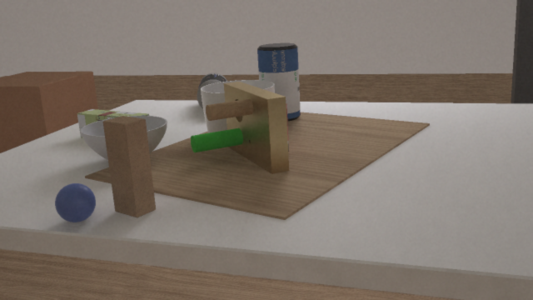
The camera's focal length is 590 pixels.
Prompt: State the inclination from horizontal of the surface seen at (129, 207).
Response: 90°

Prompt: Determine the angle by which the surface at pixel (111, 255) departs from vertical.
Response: 0°

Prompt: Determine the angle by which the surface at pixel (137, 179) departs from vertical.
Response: 0°

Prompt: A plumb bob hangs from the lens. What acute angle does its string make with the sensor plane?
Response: 16°

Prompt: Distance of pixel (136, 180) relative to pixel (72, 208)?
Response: 2.7in

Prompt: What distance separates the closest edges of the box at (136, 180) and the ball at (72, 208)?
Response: 0.7in

